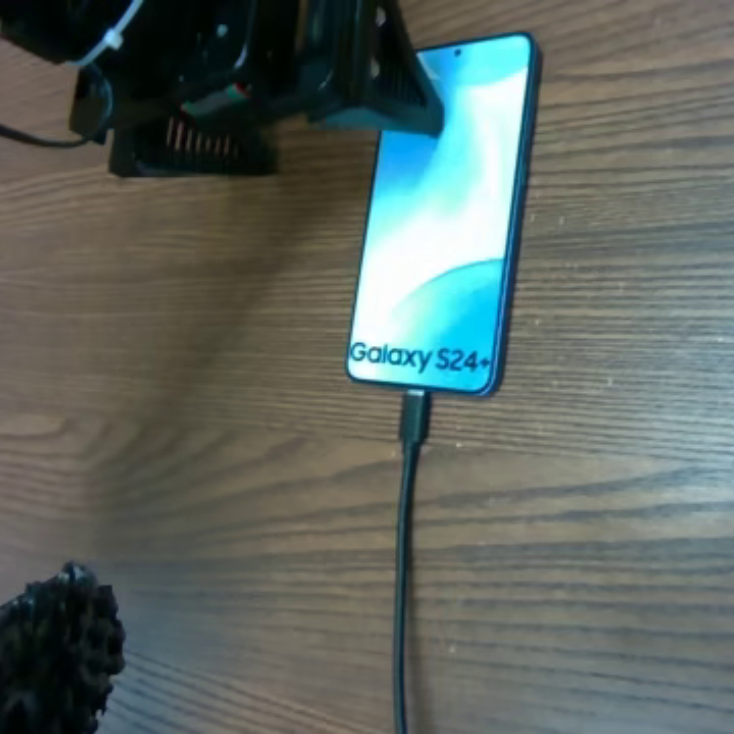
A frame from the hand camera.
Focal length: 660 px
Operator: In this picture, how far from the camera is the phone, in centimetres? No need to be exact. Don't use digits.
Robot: twenty-nine centimetres
